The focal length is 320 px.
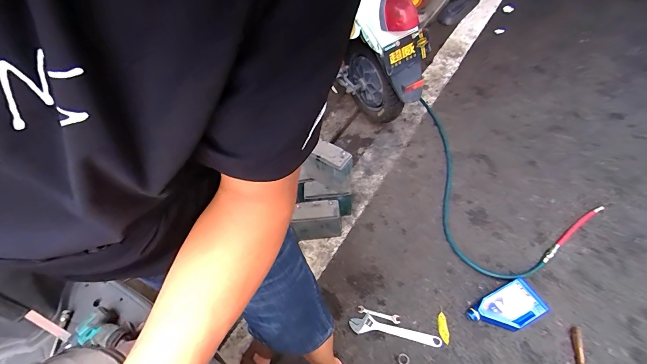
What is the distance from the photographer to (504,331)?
1012 mm

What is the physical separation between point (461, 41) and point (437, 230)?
117.7 centimetres

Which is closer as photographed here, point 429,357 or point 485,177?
point 429,357

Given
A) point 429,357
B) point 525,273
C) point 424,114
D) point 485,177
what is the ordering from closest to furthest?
point 429,357 → point 525,273 → point 485,177 → point 424,114

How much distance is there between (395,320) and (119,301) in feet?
2.751

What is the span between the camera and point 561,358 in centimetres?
95.4

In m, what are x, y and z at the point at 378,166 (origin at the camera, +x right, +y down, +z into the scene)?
(0.245, -0.067, 1.424)

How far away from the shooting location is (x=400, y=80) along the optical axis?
3.830ft

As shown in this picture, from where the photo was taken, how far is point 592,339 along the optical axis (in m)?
0.964

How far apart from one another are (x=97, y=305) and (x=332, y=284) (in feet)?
2.366

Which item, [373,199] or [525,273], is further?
[373,199]

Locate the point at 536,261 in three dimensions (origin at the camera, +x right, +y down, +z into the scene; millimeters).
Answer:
(746, 280, 1125)

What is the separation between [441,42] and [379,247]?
1.350 m

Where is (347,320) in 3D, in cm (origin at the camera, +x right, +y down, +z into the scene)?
(8.2, 46.9, 108.7)

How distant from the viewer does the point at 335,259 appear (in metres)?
1.233

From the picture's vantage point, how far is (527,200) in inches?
49.53

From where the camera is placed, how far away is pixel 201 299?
0.274 m

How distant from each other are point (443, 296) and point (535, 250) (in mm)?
386

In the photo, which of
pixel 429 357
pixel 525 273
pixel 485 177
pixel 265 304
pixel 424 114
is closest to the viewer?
pixel 265 304

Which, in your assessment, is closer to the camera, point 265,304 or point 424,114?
point 265,304

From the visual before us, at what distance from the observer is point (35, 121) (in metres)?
0.145

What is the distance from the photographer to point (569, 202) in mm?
1232

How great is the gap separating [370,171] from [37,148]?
4.318 feet
